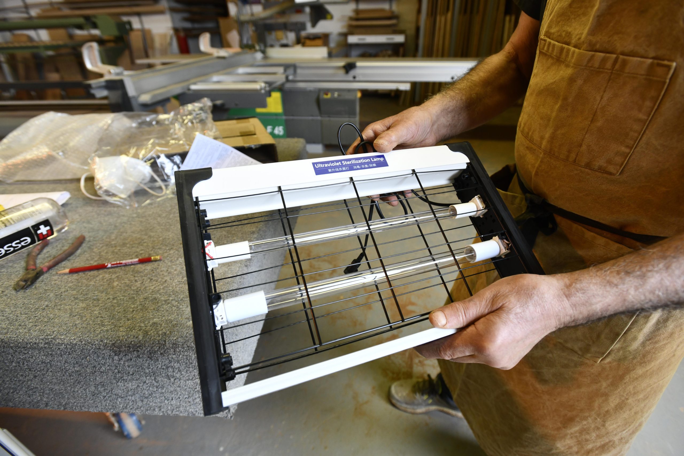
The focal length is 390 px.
Operator: Guess how far the white plastic housing at (x=323, y=184) is from the lens. (in m) Round it. Return JSON.
Robot: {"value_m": 0.44}
Operator: What's the 3D distance the clear plastic bag at (x=148, y=152) to the uv tube at (x=349, y=283) (m)? Round it. Return JSON.
Robot: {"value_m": 0.55}
Operator: I'm curious how long the white plastic housing at (x=323, y=184) is. (in m) Round it. Return JSON.
Robot: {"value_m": 0.31}
Operator: Along its longest axis, how long is the uv tube at (x=349, y=283) (m)? Round it. Return JSON.
Robot: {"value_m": 0.31}
